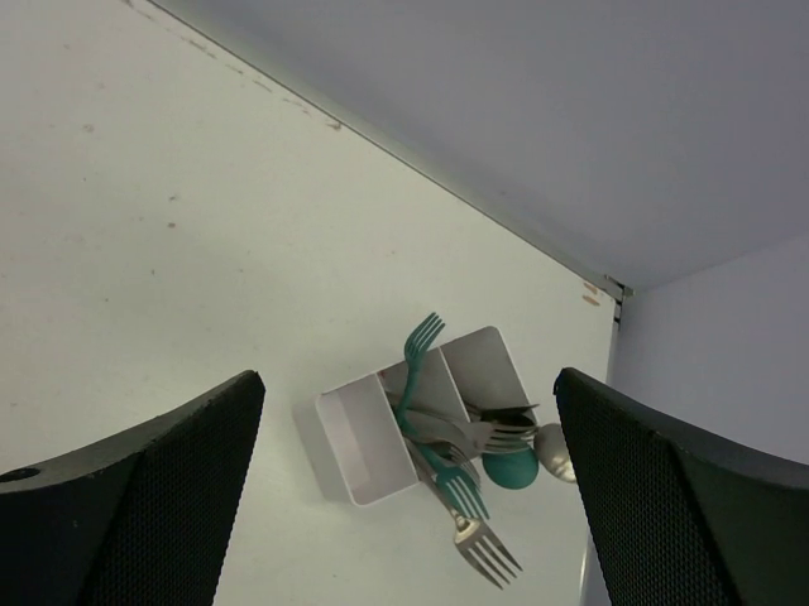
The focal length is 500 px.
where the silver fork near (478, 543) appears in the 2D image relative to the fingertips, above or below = below
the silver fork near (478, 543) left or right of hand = right
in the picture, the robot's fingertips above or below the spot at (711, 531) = above
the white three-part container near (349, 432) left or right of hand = left
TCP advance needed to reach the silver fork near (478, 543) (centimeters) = 1.2
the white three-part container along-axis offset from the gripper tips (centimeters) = 12.4
